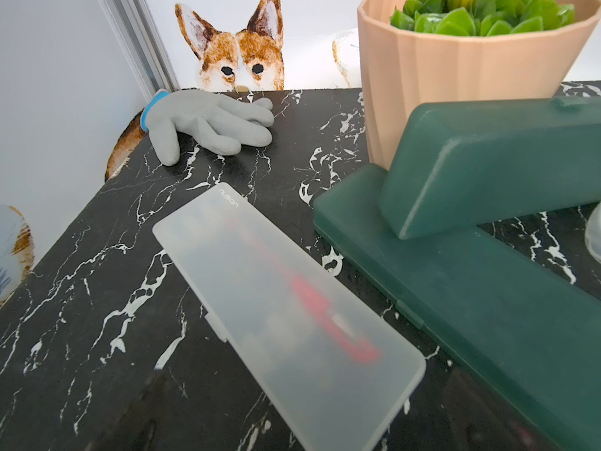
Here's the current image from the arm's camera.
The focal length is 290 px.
How much reach is still needed along the approach axis to get level with the peach pot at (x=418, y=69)? Answer in centimeters. Round it.
12
What vertical jog, in the gripper's frame, puts the fingertips in line with the grey glove? Answer in centimeters. Round it.
4 up
to point at the peach pot how must the gripper move in left right and up down
Answer in centimeters. Round it.
6 right, 9 up
